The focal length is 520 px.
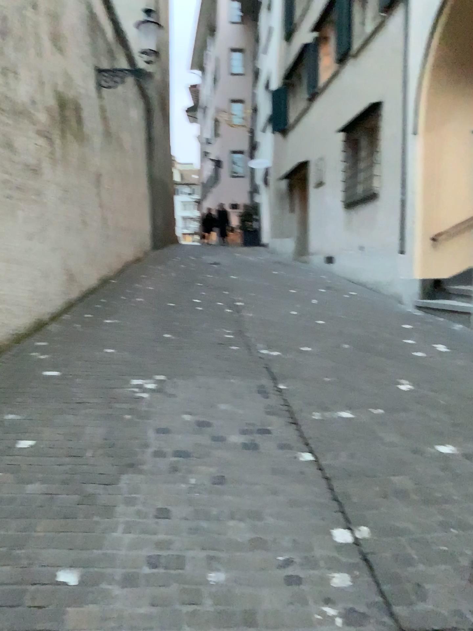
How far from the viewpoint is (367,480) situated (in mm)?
2879

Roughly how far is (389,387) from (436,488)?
1.58m

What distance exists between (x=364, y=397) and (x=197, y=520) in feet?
6.85

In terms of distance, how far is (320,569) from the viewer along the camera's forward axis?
2.15 meters

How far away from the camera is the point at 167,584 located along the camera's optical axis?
2.01 metres

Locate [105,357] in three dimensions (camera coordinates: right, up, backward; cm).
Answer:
(-120, -45, -484)

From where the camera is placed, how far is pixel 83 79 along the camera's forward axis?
7.05ft

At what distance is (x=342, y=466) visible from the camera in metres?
3.05

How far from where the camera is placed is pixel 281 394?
4176 millimetres

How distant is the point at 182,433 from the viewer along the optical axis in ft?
11.1

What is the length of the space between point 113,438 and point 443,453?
79.4 inches

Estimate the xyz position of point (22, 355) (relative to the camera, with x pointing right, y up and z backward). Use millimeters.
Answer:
(-1977, -429, -4852)

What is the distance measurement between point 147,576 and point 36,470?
42.0 inches

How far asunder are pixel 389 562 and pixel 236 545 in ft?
2.13

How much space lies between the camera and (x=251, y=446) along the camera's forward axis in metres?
3.27

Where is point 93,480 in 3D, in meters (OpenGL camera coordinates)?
(-0.74, -0.90, -2.73)

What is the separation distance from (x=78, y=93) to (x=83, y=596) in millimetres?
1950

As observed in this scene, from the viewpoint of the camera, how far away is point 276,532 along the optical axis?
93.8 inches
